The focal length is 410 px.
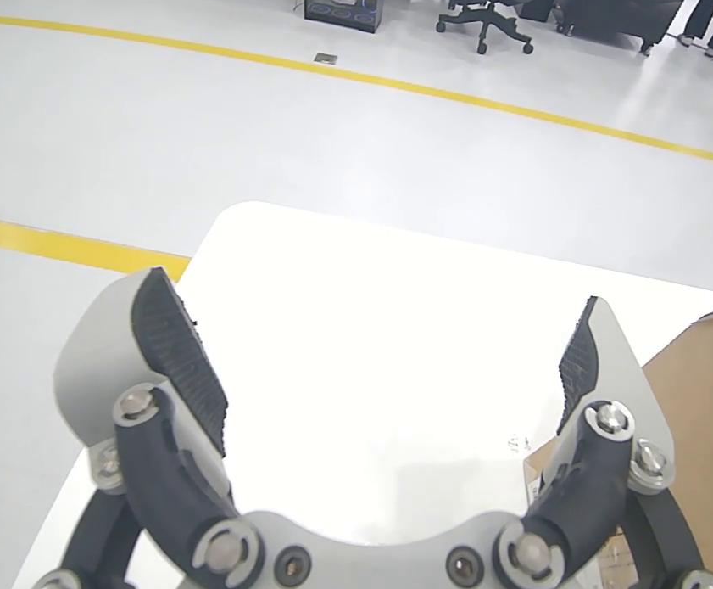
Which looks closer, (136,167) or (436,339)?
(436,339)

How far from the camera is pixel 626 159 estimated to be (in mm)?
1866

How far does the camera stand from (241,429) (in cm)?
39.8

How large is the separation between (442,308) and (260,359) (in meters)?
0.22

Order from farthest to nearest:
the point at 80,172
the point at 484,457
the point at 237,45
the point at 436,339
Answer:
the point at 237,45
the point at 80,172
the point at 436,339
the point at 484,457

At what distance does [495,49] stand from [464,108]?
2.827ft

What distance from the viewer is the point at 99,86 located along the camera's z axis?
5.982ft

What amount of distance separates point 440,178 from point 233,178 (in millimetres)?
811

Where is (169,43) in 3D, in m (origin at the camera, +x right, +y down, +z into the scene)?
(-1.000, -1.330, 2.120)

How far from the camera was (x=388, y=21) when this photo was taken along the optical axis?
8.421 ft

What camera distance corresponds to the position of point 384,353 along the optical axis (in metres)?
0.46

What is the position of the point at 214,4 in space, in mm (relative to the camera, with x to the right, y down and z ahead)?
(-892, -1810, 2467)

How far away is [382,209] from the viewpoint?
1.49m

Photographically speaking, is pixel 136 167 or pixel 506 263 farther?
pixel 136 167

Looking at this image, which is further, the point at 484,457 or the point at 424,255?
the point at 424,255

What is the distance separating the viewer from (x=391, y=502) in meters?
0.37

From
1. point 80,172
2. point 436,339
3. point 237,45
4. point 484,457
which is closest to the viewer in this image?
point 484,457

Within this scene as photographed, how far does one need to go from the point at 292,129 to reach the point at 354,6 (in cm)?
126.5

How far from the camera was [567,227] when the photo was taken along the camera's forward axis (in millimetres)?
1528

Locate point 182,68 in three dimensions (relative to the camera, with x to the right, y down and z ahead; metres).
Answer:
(-0.857, -1.109, 1.973)

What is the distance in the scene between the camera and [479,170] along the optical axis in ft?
5.54

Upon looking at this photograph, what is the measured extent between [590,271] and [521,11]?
3.25 meters

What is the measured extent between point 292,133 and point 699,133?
7.640ft
